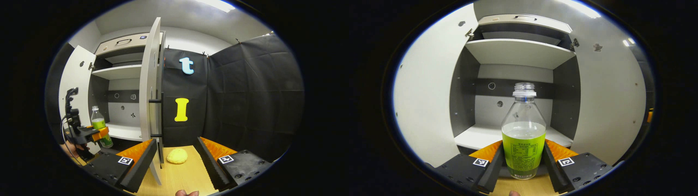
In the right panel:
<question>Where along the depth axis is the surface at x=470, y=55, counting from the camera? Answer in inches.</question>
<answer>12.7 inches</answer>
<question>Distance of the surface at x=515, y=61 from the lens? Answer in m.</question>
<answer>0.470 metres</answer>
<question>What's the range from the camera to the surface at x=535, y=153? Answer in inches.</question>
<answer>3.6 inches</answer>
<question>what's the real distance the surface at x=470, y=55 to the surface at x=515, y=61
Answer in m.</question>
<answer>0.260 metres</answer>
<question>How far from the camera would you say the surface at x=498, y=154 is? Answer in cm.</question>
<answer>8.8 centimetres</answer>
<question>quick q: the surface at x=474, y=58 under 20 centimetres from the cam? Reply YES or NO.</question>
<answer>NO</answer>
